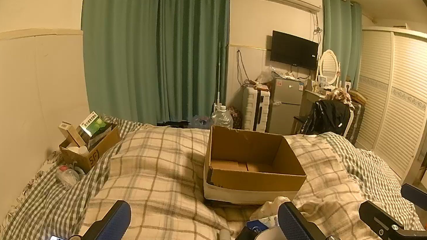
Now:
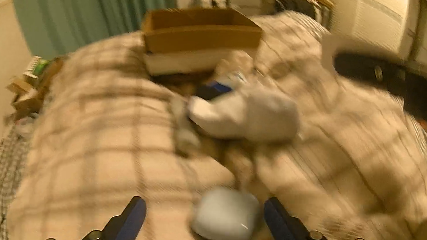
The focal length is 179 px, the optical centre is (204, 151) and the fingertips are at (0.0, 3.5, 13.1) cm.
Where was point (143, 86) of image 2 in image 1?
[198, 211]
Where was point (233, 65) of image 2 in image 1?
[275, 208]
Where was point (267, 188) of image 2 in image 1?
out of view
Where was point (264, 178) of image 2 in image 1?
out of view
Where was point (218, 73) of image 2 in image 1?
[261, 212]
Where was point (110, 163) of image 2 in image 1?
out of view
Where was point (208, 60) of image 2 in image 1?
[256, 198]
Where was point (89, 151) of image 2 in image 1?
out of view
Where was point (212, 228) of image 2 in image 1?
out of view
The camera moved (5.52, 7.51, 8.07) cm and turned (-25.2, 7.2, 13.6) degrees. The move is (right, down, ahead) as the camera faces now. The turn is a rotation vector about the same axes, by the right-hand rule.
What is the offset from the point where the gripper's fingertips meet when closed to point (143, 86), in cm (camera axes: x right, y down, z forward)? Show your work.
Same point in image 1: (198, 211)
Lens distortion: too large to triangulate
Depth by eye ≈ 26.5 cm
Right of the camera ≈ -9.9 cm
Down from the camera ≈ -10.5 cm
From the fingertips = (right, down, depth) - fingertips = (-9.9, -10.5, 26.5) - (0.0, 3.5, 13.1) = (-9.9, -14.0, 13.4) cm
Between the fingers? no
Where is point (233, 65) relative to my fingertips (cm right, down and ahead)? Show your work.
Same point in image 1: (275, 208)
Lens distortion: too large to triangulate
Depth by eye ≈ 28.0 cm
Right of the camera ≈ 5.1 cm
Down from the camera ≈ -14.9 cm
From the fingertips = (right, down, depth) - fingertips = (5.1, -14.9, 28.0) - (0.0, 3.5, 13.1) = (5.1, -18.4, 14.9) cm
Between the fingers? no
